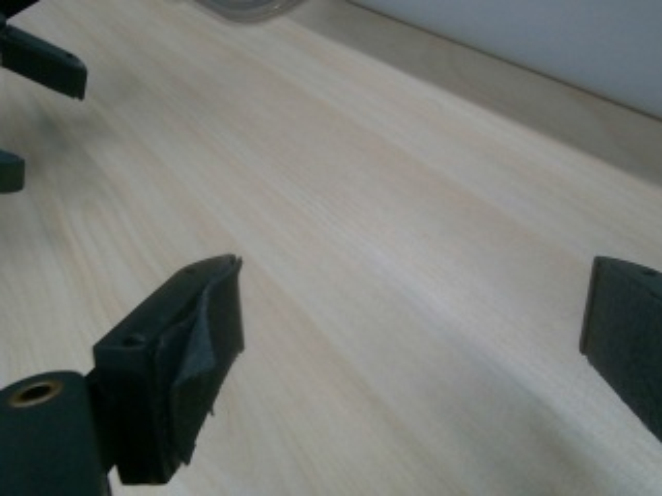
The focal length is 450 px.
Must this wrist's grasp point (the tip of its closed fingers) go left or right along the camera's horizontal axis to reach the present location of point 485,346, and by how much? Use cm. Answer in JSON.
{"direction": "right", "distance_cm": 3.3}

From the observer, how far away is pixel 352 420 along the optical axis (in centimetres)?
14.6

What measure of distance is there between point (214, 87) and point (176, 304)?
22.6 centimetres

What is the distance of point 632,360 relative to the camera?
7.8 cm

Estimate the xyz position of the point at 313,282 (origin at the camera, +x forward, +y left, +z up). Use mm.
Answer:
(179, 6, -13)

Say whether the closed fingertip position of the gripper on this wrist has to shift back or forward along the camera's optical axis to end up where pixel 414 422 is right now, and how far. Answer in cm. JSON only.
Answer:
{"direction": "forward", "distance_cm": 2.9}

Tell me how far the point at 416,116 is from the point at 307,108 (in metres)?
0.060

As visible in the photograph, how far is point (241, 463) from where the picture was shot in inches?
5.90

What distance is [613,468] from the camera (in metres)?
0.117

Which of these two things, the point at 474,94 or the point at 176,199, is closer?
the point at 474,94

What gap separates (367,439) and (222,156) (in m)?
0.158

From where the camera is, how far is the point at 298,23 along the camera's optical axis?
284mm

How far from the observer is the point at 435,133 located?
20.1 centimetres

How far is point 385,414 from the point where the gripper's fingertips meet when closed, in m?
0.057

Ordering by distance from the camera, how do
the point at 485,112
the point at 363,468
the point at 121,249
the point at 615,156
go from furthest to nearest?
the point at 121,249 > the point at 485,112 > the point at 615,156 > the point at 363,468

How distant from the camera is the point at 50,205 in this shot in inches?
10.04

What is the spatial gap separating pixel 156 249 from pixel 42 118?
16.5 centimetres

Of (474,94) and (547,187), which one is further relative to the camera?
(474,94)

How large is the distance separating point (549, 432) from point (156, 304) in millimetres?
114

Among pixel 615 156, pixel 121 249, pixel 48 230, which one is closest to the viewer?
pixel 615 156

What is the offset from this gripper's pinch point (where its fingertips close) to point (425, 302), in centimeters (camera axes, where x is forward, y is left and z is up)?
(4.9, -1.6, -1.3)

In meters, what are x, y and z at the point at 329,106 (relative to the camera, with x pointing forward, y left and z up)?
(0.232, 0.000, 0.073)

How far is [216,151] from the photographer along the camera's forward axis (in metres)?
0.240

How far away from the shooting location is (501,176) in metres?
0.178

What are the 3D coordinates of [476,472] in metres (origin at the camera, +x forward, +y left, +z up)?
(0.127, -0.043, -0.065)

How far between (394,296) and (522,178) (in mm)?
71

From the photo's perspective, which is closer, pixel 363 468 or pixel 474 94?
pixel 363 468
